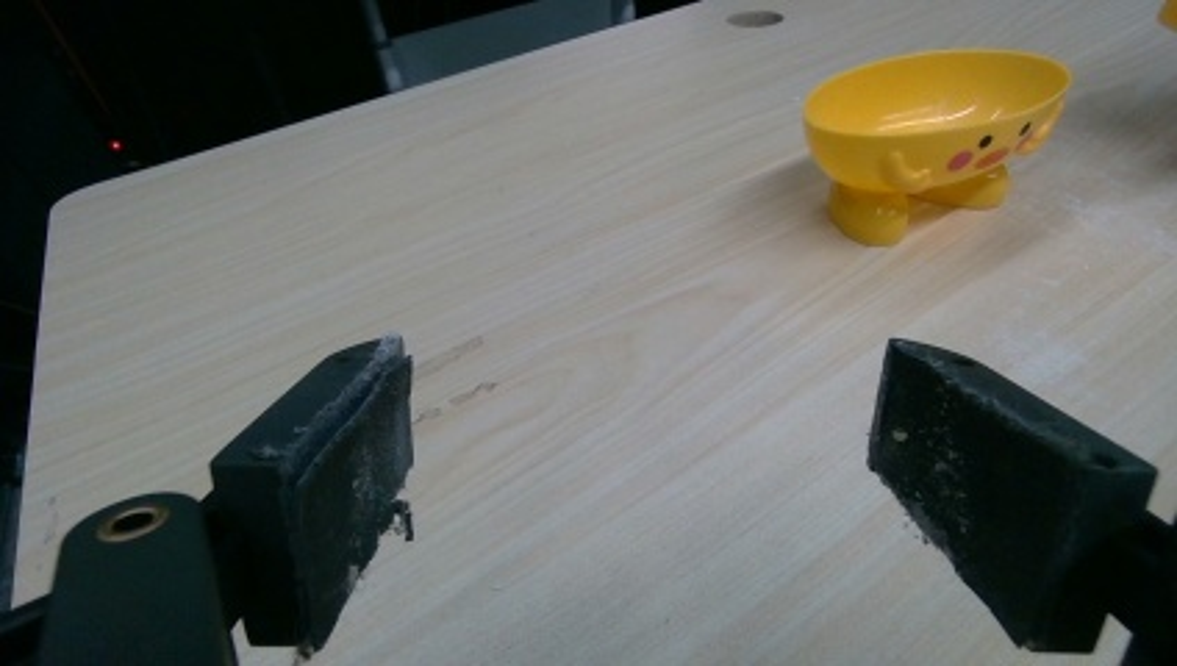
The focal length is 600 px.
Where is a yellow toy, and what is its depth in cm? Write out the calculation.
Position in the image: (892, 134)
Edges: (825, 170), (1062, 100)
Size in the image = sqrt((1062 - 825)^2 + (170 - 100)^2) = 247 px
Actual size: about 9.9 cm
Depth = focal length * actual size / size in the image = 600 * 9.9 / 247 = 24.0 cm
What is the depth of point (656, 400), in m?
0.23
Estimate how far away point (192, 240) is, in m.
0.34
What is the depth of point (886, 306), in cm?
25.2
